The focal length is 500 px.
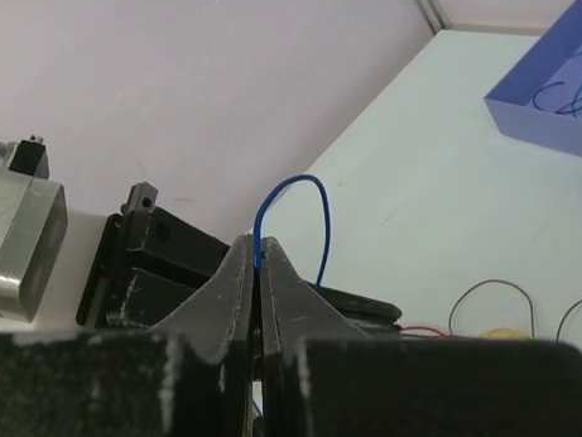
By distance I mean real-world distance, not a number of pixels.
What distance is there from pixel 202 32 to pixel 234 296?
2.563ft

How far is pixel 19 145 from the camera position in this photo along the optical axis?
162 mm

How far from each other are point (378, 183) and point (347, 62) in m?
0.286

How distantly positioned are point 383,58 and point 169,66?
0.431m

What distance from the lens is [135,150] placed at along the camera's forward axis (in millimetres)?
817

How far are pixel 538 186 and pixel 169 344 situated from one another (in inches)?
26.25

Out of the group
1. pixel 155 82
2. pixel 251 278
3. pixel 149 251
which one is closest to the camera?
pixel 251 278

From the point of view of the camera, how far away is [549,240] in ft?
1.873

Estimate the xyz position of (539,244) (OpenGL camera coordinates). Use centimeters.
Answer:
(28.1, -2.9, -57.5)

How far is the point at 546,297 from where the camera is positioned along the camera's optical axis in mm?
536

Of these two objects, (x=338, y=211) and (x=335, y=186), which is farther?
(x=335, y=186)

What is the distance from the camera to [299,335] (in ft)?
0.253

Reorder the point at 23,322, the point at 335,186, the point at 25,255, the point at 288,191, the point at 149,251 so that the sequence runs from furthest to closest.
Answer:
the point at 288,191 → the point at 335,186 → the point at 149,251 → the point at 23,322 → the point at 25,255

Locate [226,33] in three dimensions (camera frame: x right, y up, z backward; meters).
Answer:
(-0.109, 0.313, -0.814)

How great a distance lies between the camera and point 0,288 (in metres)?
0.147

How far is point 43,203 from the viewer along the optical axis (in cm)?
16.0

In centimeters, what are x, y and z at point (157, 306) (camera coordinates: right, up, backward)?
(-5.3, -3.5, -19.5)

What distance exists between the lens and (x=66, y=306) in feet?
0.625

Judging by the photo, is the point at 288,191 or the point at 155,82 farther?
the point at 288,191

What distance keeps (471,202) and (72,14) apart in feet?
2.063

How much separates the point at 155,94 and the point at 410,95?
1.474 ft

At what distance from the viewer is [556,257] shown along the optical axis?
1.824 ft
